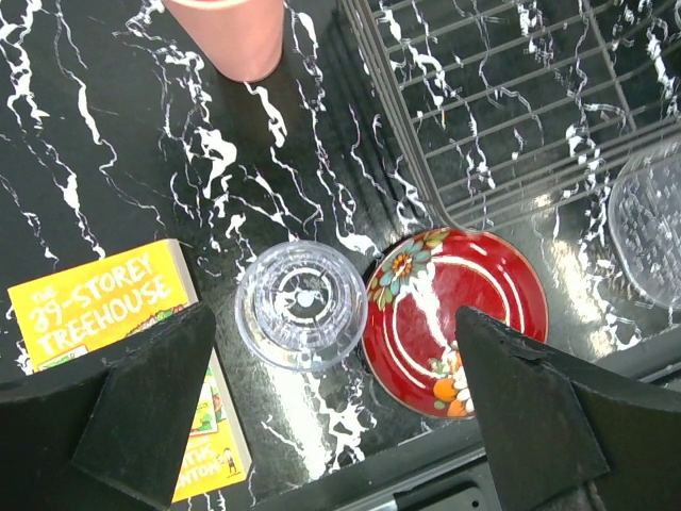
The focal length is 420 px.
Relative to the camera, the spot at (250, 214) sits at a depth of 348 mm.
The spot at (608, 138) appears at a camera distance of 367 mm.
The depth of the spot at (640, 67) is 368 mm.
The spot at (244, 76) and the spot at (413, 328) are 249 mm apart.
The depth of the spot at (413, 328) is 349 mm.
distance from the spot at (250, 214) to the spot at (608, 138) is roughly 323 mm
